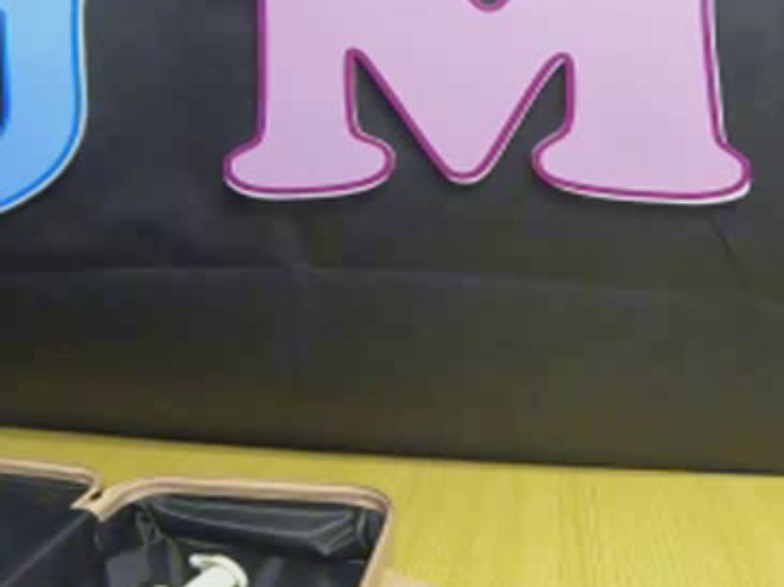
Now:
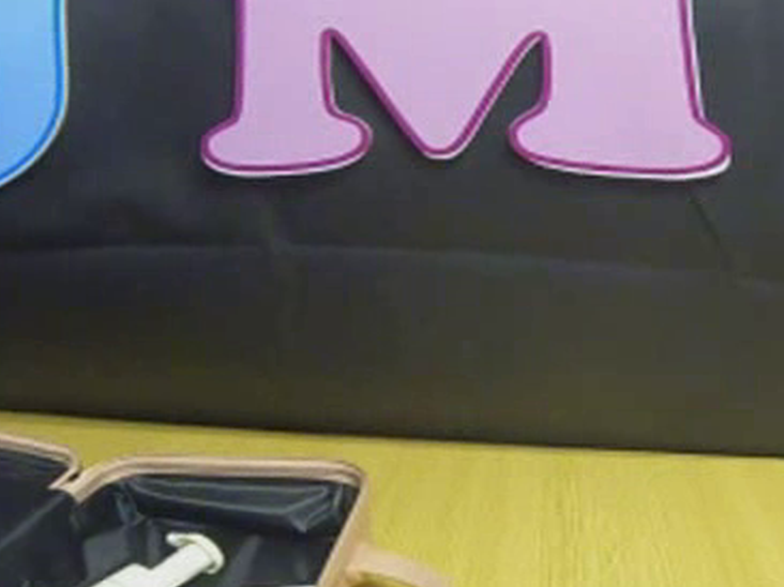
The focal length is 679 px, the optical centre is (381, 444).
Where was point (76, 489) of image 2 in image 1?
[98, 508]
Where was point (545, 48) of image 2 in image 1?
[569, 70]
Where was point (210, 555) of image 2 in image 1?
[234, 577]
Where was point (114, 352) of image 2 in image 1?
[134, 370]
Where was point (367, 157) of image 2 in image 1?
[391, 180]
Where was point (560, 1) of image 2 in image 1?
[583, 21]
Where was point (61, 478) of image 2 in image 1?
[83, 498]
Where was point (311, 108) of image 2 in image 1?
[335, 129]
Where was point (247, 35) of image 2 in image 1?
[270, 53]
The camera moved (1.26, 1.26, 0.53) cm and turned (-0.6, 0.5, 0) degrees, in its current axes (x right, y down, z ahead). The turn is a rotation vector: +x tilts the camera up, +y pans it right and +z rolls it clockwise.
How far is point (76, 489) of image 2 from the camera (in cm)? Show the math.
In image 1: (98, 508)
Lens distortion: too large to triangulate
Estimated depth ≈ 48.7 cm
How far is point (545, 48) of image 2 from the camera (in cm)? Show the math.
In image 1: (569, 70)
Lens distortion: too large to triangulate
Estimated depth ≈ 37.9 cm
